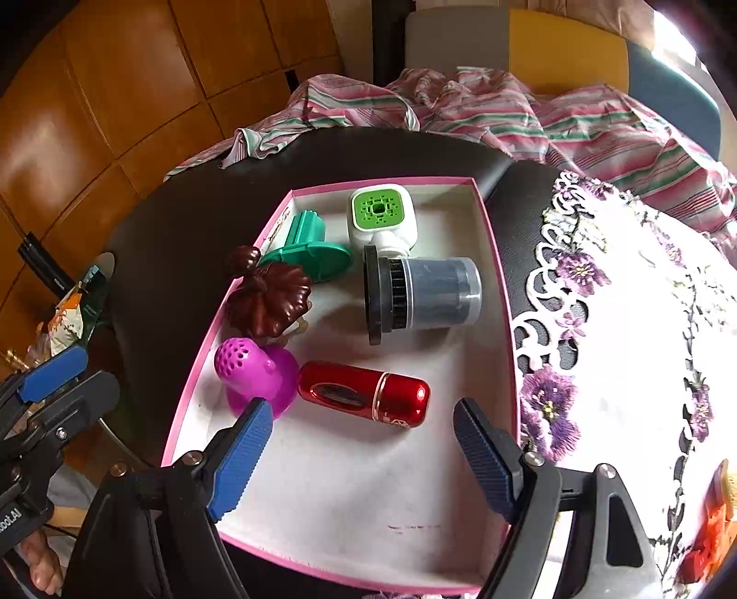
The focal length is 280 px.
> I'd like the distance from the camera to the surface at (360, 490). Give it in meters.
roughly 0.133 m
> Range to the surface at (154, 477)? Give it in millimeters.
roughly 61 mm
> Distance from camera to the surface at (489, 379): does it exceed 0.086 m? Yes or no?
yes
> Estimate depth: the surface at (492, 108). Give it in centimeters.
roughly 41.9 cm
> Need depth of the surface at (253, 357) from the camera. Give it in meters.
roughly 0.152 m
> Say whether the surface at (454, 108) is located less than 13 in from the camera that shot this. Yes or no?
no
